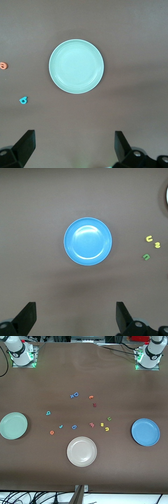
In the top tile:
the green plate near (76, 67) width:
19.9 cm
